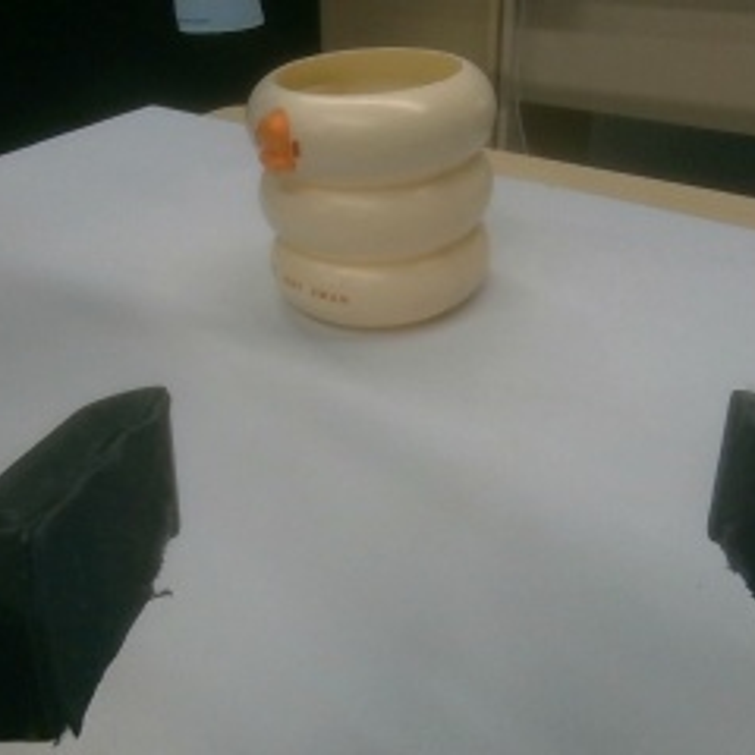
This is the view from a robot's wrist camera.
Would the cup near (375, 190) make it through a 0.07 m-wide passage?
nope

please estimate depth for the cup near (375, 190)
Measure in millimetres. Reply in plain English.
The cup near (375, 190) appears at a camera distance of 266 mm.

